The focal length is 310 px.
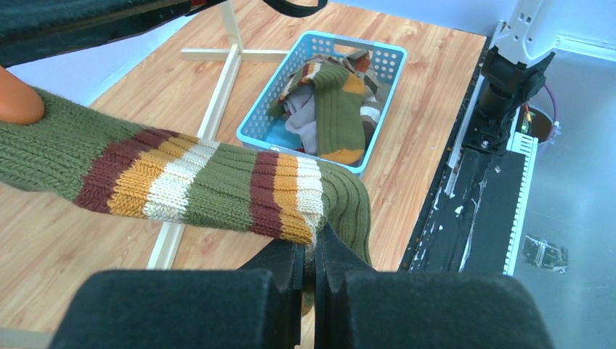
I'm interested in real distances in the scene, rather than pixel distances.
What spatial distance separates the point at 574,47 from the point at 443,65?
296 mm

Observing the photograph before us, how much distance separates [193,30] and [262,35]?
0.186 m

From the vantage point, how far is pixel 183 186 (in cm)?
9.6

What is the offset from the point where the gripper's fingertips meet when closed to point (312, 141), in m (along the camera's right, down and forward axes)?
(-0.001, -0.077, 0.360)

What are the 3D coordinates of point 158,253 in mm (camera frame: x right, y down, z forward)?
(-220, 107, 443)

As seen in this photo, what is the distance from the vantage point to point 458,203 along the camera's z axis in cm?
49.6

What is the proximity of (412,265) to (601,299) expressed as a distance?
0.242 m

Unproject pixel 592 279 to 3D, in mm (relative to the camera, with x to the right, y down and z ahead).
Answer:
(380, 139, 422)

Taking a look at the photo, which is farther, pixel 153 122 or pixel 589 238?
pixel 153 122

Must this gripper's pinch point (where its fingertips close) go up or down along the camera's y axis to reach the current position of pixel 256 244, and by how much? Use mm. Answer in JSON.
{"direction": "down", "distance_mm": 84}

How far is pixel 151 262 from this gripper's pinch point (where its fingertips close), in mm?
379

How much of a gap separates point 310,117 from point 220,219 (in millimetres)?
444

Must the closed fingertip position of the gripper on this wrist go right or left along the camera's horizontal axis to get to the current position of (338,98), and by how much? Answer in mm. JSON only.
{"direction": "right", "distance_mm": 43}

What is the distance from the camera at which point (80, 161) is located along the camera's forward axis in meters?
0.091

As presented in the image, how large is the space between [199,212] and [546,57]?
0.547 metres

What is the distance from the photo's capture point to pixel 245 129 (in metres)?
0.503

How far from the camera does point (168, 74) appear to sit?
0.705 meters

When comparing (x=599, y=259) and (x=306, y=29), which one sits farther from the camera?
(x=306, y=29)

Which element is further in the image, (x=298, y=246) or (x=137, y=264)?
(x=137, y=264)

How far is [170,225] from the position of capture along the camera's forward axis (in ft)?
1.536

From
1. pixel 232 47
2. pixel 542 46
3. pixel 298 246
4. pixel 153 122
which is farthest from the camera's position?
pixel 232 47

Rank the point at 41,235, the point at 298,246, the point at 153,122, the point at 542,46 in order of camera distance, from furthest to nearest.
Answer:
1. the point at 153,122
2. the point at 41,235
3. the point at 542,46
4. the point at 298,246

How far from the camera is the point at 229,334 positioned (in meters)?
0.030

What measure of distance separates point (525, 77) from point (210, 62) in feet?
2.041

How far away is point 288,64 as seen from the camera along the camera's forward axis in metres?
0.584

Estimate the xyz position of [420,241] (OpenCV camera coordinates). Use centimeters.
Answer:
(16.0, 9.5, 46.8)

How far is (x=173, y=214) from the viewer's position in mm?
93
